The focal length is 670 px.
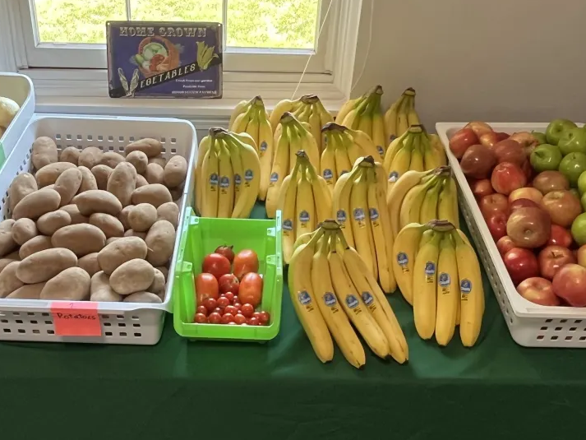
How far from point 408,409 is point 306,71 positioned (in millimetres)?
987

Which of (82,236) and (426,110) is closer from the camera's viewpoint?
(82,236)

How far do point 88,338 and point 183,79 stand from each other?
2.57ft

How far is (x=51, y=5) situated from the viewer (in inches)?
67.1

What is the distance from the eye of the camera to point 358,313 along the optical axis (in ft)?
3.91

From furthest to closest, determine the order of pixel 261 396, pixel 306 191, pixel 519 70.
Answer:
pixel 519 70
pixel 306 191
pixel 261 396

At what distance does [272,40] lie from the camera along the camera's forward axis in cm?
179

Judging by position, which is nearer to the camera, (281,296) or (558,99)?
(281,296)

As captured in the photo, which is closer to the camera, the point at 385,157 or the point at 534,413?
the point at 534,413

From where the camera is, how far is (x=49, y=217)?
1.25 metres

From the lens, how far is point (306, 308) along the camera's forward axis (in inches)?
46.2

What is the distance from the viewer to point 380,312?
1.21 meters

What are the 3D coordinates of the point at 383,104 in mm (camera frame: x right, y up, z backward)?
(231, 298, -1716)

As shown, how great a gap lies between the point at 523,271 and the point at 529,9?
27.5 inches

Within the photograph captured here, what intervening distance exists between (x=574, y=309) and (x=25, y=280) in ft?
3.09

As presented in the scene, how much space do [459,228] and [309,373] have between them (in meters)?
0.55

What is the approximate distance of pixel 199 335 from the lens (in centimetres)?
113

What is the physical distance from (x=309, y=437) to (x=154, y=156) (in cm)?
71

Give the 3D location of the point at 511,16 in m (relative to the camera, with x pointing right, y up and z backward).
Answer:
(0.52, 0.48, -1.59)

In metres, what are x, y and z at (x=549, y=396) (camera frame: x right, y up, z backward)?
(0.43, -0.30, -1.17)

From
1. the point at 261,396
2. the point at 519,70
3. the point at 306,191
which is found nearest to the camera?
the point at 261,396

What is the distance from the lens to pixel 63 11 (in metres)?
1.71

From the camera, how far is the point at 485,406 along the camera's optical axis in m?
1.17
